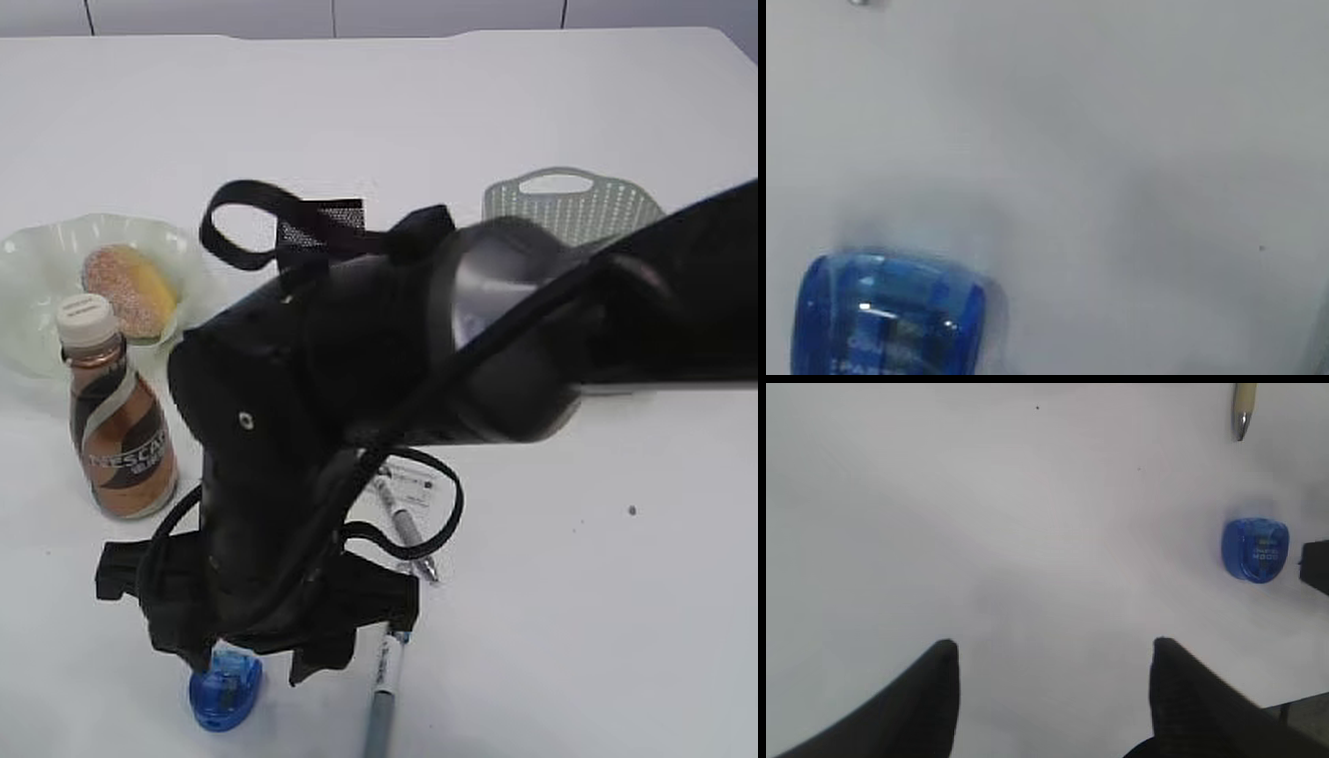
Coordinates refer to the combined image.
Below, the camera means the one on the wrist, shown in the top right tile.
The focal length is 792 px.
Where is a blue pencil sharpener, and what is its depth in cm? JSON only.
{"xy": [888, 357], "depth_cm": 15.0}
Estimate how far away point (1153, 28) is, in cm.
14.7
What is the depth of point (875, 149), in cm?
16.4
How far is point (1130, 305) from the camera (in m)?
0.162
